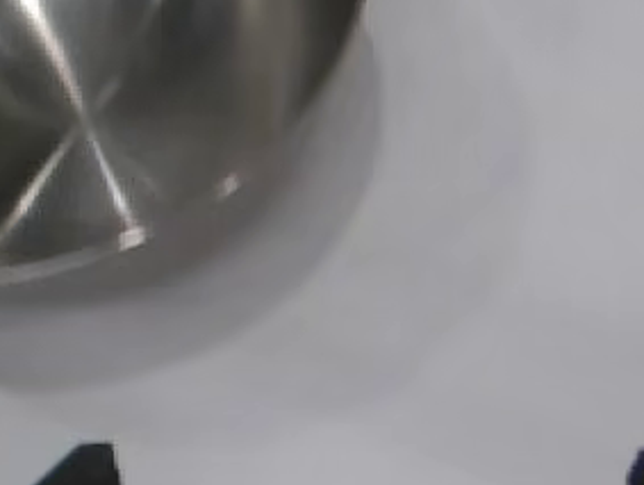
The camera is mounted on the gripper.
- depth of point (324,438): 0.35m.
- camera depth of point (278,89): 0.38m.
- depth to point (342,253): 0.38m.
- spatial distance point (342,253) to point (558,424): 0.09m.
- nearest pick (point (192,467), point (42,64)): Point (192,467).
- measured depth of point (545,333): 0.36m.
